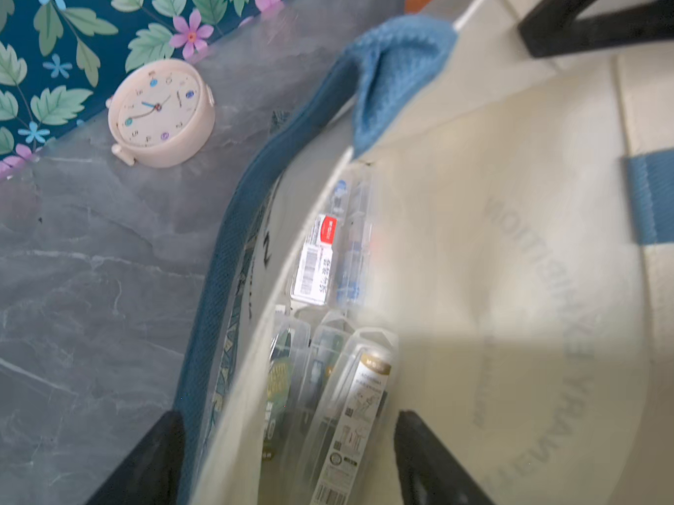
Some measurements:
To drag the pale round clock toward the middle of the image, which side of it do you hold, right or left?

right

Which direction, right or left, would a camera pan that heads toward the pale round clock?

left

